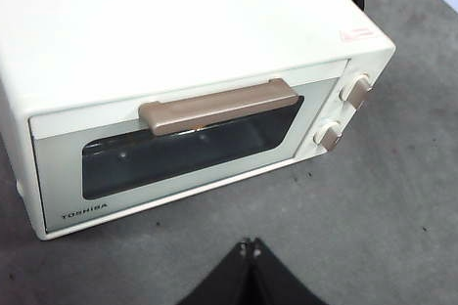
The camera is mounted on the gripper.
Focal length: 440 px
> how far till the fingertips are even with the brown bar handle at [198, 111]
0.220 meters
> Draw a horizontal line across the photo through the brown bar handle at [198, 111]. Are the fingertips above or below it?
below
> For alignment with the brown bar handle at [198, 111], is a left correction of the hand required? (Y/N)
Y
